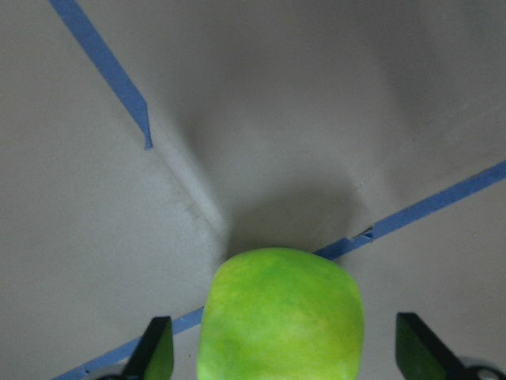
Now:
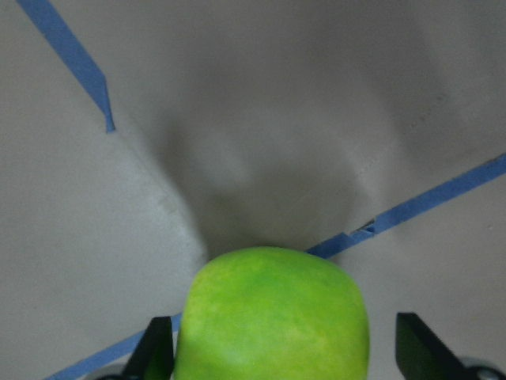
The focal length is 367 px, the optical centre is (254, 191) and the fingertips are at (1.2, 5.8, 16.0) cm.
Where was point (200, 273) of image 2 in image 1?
[221, 268]
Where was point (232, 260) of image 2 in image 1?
[248, 256]
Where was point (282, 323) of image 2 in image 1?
[289, 307]
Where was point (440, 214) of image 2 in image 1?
[430, 222]
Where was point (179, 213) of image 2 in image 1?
[204, 218]
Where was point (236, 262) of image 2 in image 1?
[251, 258]
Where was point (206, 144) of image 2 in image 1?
[229, 160]
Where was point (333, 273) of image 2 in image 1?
[334, 270]
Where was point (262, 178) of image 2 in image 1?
[275, 190]
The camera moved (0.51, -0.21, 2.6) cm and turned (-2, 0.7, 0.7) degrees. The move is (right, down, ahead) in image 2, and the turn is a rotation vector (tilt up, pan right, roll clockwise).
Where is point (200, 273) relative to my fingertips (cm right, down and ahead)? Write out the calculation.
Same point in image 1: (221, 268)
Lens distortion: small
Corrected for the turn = (221, 268) rotated by (2, -0.7, -0.7) degrees = (218, 255)
Disparity in x = 218 - 200 = 18 px
Pixels from centre = 218 - 254 = -36 px
Depth = (focal length · move right - pixels from centre · move ahead) / disparity = (367 · 0.51 - (-36) · 2.6) / 18 = (187.17 - (-93.6)) / 18 = 280.77 / 18 = 15.6 cm
Right of the camera = (x - centre x) · depth / focal length = (200 - 254) · 15.6 / 367 = -2.3 cm
Down from the camera = (y - centre y) · depth / focal length = (273 - 191) · 15.6 / 367 = 3.5 cm
Offset = (right, down, depth) - fingertips = (-2.3, 3.5, 15.6) - (1.2, 5.8, 16.0) = (-3.5, -2.3, -0.4) cm
Between the fingers? no
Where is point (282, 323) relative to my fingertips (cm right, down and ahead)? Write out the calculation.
Same point in image 1: (289, 307)
Lens distortion: small
Corrected for the turn = (289, 307) rotated by (2, -0.7, -0.7) degrees = (285, 293)
Disparity in y = 293 - 323 = -30 px
Pixels from centre = 293 - 191 = 102 px
Depth = (focal length · move down - pixels from centre · move ahead) / disparity = (367 · (-0.21) - 102 · 2.6) / (-30) = (-77.07 - 265.2) / (-30) = -342.27 / (-30) = 11.4 cm
Right of the camera = (x - centre x) · depth / focal length = (282 - 254) · 11.4 / 367 = 0.9 cm
Down from the camera = (y - centre y) · depth / focal length = (323 - 191) · 11.4 / 367 = 4.1 cm
Offset = (right, down, depth) - fingertips = (0.9, 4.1, 11.4) - (1.2, 5.8, 16.0) = (-0.3, -1.7, -4.6) cm
Between the fingers? no
